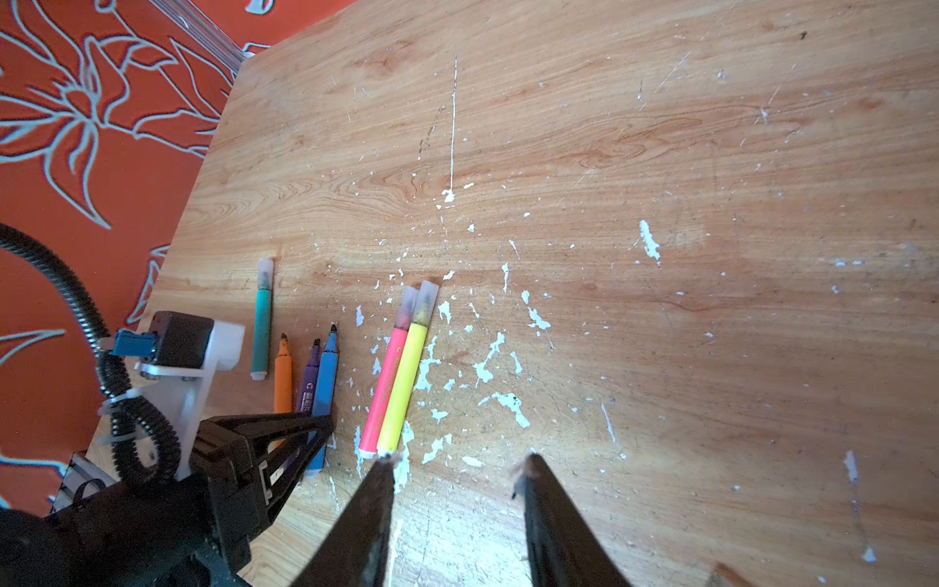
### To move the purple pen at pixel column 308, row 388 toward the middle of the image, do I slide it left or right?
Right

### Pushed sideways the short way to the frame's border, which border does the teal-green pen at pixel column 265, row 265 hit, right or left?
Left

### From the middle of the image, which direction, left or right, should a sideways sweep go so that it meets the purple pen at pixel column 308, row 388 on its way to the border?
Left

